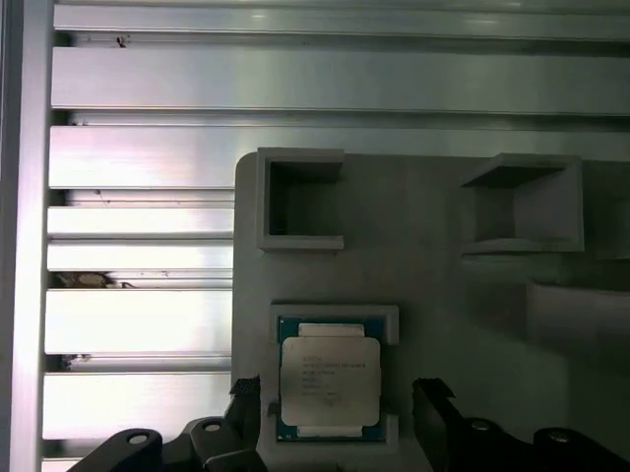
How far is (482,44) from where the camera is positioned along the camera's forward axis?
199 mm

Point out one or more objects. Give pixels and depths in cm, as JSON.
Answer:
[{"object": "cpu", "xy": [330, 378], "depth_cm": 16.7}, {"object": "grey tray", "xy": [433, 285], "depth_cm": 18.5}]

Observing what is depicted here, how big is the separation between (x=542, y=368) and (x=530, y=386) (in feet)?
0.036

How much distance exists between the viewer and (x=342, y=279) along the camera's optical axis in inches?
7.22

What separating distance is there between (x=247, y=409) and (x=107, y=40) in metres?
0.189

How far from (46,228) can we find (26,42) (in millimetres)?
92

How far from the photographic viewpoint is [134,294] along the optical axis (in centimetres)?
18.6

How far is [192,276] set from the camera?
188mm

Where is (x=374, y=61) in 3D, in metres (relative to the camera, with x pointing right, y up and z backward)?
(0.030, 0.090, -0.195)

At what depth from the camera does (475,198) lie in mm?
187

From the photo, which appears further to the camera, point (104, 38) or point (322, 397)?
point (104, 38)

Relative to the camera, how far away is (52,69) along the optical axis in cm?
18.9

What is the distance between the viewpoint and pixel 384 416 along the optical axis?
171mm

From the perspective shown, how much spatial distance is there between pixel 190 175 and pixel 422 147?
0.115 meters

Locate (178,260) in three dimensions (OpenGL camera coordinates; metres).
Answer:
(-0.066, -0.009, -0.188)

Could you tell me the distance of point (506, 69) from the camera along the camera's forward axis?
19.7 cm

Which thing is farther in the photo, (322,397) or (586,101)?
(586,101)
